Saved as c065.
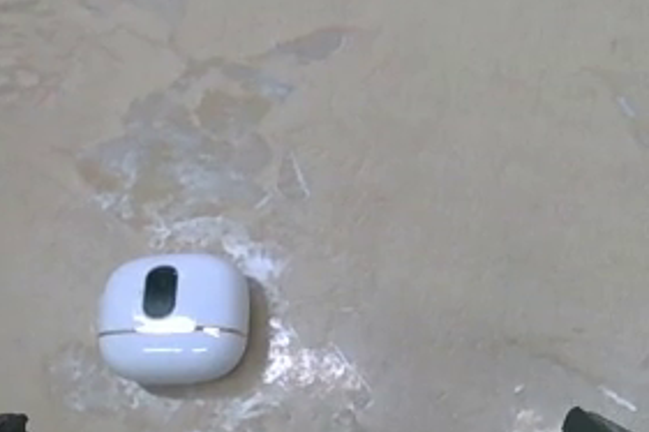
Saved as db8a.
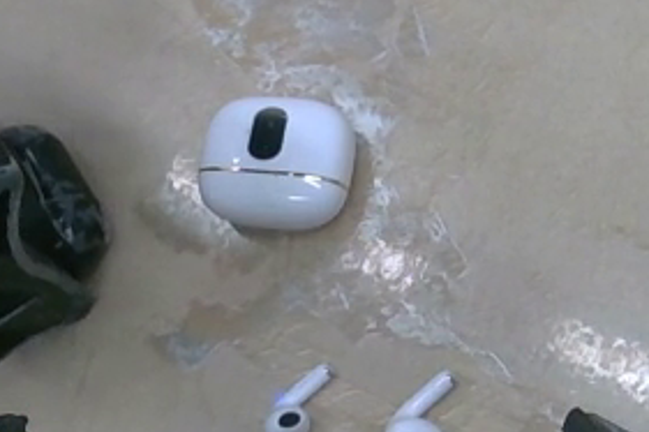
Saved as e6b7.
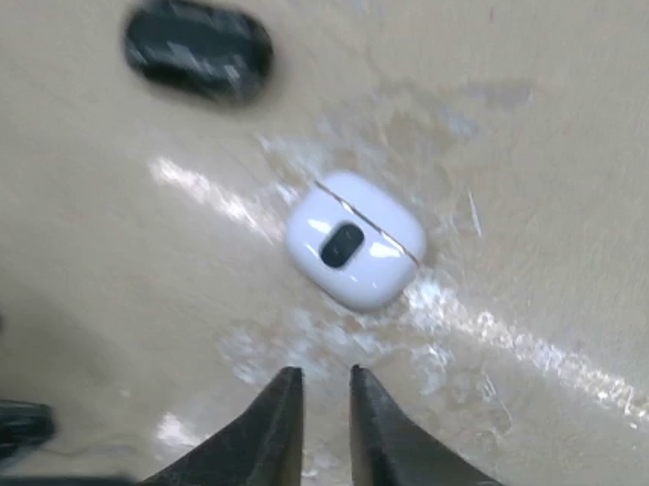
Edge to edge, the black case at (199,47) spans 3.7 cm.
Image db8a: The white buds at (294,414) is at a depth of 29.5 cm.
